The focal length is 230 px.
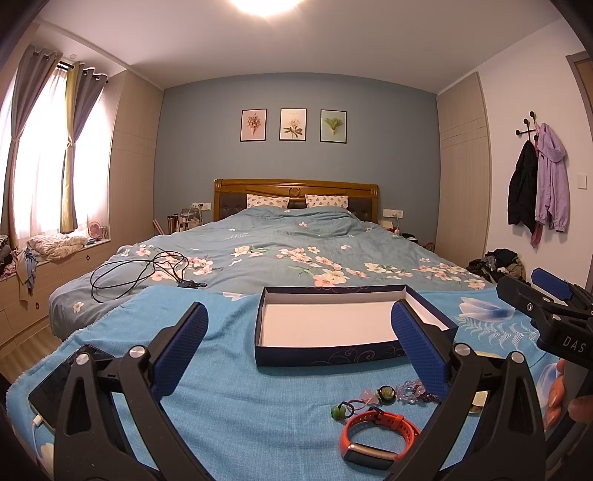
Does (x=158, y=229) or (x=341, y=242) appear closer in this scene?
(x=341, y=242)

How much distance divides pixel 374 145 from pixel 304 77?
1175 millimetres

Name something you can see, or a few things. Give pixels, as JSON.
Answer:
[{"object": "black cable", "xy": [136, 273]}, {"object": "cord", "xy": [185, 283]}, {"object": "smartphone", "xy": [62, 385]}, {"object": "bed", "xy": [289, 241]}]

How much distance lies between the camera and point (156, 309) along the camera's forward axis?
339 mm

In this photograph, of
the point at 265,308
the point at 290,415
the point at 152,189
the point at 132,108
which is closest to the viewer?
the point at 290,415

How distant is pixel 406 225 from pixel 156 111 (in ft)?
11.467

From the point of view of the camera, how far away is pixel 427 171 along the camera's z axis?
2.379 meters

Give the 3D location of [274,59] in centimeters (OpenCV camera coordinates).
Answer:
(-26.8, -195.8, 191.2)

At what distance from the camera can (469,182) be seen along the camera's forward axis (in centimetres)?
183.2

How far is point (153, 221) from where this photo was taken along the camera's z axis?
8.291 ft

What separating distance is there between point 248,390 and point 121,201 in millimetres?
2597

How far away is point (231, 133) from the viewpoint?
7.753 feet

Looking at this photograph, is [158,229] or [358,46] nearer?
[358,46]

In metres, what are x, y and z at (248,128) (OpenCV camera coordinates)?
(-0.581, -1.255, 2.351)

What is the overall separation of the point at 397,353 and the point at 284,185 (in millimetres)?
2267

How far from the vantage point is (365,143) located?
7.718 feet

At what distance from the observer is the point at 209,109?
230.6cm

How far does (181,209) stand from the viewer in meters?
2.533
